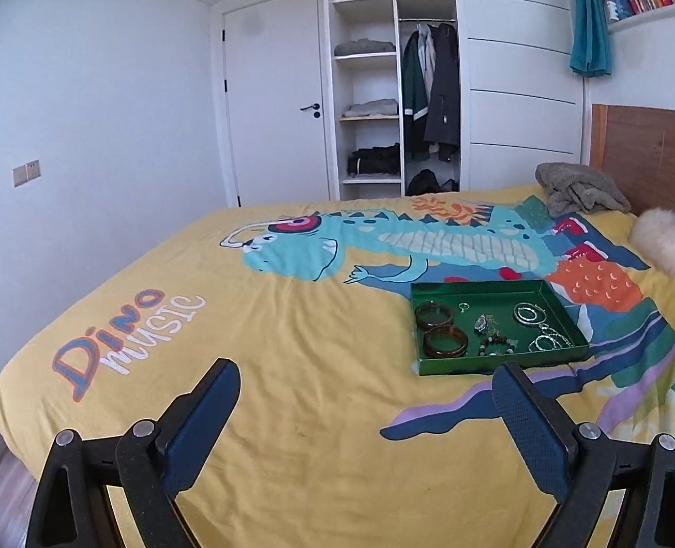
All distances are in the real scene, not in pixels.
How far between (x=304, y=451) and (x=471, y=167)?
1.64 meters

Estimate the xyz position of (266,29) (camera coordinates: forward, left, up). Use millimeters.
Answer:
(1898, 602, 1883)

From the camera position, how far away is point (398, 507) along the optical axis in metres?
0.28

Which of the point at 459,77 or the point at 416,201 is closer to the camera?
the point at 416,201

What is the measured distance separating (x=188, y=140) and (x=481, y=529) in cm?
260.7

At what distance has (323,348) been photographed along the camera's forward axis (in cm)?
53.4

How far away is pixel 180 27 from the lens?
1.66m

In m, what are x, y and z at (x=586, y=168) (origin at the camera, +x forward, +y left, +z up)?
(0.858, -0.902, 0.390)

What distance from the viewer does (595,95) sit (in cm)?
105.8

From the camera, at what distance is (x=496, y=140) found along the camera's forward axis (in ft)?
4.75

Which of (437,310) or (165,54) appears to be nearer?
(437,310)

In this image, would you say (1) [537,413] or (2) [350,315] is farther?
(2) [350,315]

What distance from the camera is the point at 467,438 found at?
34.4 centimetres

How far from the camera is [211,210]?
98.16 inches

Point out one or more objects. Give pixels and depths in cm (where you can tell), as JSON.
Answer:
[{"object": "wooden headboard", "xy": [670, 146]}, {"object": "bead bracelet", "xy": [497, 346]}, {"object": "open wardrobe", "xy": [395, 105], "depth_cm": 165.8}, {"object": "yellow dinosaur cover", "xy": [306, 332], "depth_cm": 57.4}, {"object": "small ring", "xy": [464, 305]}, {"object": "grey cloth", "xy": [579, 187], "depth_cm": 77.8}]

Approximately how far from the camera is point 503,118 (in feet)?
4.53

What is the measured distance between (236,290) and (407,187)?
1.42m

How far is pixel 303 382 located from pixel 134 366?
336 mm
